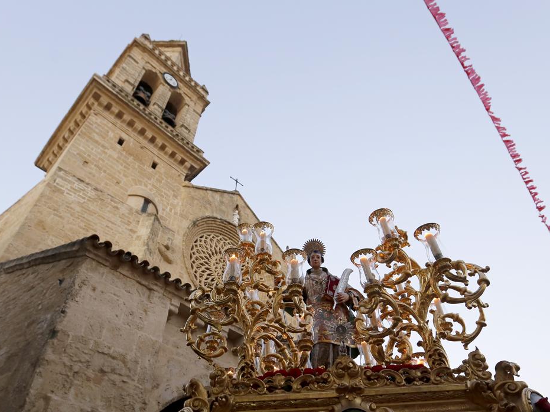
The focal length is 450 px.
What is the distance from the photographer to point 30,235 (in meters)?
8.99

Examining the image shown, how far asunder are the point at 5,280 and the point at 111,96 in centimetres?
769

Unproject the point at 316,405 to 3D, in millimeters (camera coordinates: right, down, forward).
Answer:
(340, 1651, 3718)

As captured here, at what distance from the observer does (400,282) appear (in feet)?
14.9

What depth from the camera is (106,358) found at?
6109mm

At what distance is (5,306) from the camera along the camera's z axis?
22.9 ft

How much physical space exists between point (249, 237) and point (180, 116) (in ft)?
44.0

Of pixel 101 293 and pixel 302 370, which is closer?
pixel 302 370

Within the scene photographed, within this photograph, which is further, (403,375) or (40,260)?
(40,260)

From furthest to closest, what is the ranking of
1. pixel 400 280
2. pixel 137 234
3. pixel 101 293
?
pixel 137 234 > pixel 101 293 > pixel 400 280

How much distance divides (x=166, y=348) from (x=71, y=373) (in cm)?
167

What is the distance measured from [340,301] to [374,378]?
52.5 inches

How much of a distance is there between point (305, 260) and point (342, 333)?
37.3 inches

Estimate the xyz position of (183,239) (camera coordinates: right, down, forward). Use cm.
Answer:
(-252, 92, 1231)

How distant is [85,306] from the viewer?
634 cm

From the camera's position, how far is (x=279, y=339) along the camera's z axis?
5146mm

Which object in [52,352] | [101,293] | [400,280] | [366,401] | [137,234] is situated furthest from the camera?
[137,234]

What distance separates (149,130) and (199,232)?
3.97 m

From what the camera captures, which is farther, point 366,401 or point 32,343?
point 32,343

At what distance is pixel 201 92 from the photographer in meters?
19.5

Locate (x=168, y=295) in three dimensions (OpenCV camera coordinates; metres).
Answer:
(-1.80, 1.50, 7.52)

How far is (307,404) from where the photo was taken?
12.2 ft

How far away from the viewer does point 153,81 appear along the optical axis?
59.6ft
